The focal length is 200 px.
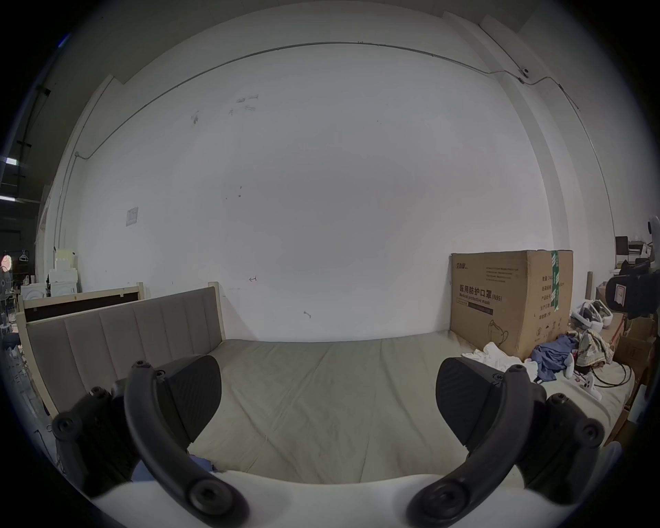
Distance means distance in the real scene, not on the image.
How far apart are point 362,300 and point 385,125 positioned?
120.4 centimetres

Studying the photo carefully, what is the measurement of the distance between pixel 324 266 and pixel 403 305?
0.54 m

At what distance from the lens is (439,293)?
3.680 ft

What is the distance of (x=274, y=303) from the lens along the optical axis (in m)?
1.15

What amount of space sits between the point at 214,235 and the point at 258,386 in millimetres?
986

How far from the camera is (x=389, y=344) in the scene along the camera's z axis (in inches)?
39.47

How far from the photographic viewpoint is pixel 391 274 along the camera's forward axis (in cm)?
112.9

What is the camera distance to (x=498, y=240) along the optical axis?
109.5 cm

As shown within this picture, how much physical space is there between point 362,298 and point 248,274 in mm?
716

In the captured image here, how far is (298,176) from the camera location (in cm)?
113.6

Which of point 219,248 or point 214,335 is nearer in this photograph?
point 214,335

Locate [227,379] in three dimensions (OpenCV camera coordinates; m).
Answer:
(-0.431, 0.484, 0.659)

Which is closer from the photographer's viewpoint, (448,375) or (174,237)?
(448,375)

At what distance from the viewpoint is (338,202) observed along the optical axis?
3.711 ft

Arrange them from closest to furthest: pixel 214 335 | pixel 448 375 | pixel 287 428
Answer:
1. pixel 448 375
2. pixel 287 428
3. pixel 214 335

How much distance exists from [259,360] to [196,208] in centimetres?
111.7

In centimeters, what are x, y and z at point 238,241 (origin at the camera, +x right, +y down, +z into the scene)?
(-58.1, -15.2, 115.3)

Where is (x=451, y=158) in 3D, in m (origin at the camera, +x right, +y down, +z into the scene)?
(0.870, -0.762, 1.095)

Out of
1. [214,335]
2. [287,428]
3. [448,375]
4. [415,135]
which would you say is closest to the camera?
[448,375]

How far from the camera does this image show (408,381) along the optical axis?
625 millimetres

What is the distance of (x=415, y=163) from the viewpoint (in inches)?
43.61

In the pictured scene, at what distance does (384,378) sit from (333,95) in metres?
1.81
